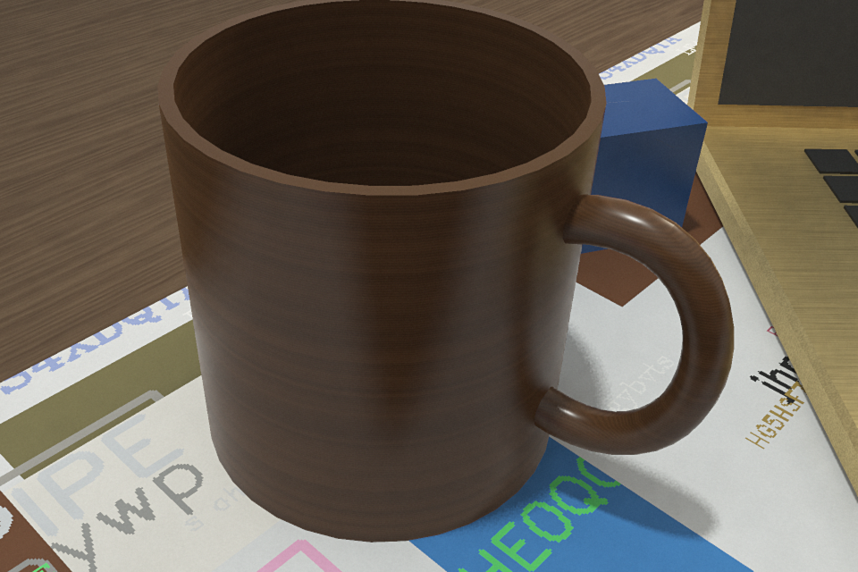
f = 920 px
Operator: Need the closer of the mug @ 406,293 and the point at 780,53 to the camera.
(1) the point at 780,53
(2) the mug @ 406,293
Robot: 2
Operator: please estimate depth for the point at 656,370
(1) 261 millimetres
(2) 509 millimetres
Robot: 1
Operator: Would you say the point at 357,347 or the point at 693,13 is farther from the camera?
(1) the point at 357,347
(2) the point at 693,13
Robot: 2
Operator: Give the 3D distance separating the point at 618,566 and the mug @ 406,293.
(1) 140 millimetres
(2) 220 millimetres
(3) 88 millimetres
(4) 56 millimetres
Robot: 3
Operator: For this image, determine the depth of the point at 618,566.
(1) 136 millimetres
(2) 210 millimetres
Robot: 2
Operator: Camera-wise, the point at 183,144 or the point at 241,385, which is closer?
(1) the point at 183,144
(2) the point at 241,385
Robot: 1
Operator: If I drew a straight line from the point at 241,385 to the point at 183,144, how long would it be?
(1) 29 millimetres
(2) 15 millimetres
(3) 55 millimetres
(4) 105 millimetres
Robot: 3
